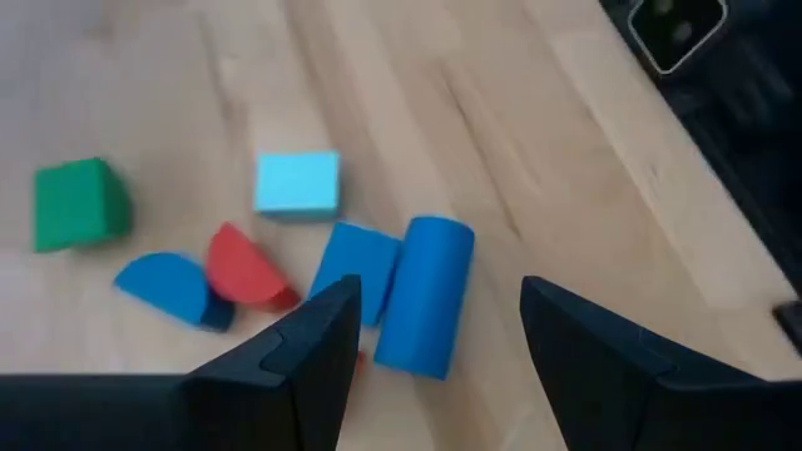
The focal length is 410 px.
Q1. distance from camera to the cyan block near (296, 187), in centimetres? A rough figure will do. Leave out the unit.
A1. 18

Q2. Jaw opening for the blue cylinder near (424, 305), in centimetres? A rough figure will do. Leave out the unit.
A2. 3

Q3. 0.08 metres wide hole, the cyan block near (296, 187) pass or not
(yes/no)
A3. yes

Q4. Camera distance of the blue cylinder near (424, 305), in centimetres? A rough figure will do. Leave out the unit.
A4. 15

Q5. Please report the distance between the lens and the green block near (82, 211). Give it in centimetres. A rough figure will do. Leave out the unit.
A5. 17

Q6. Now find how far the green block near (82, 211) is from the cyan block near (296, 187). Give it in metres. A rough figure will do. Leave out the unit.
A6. 0.09

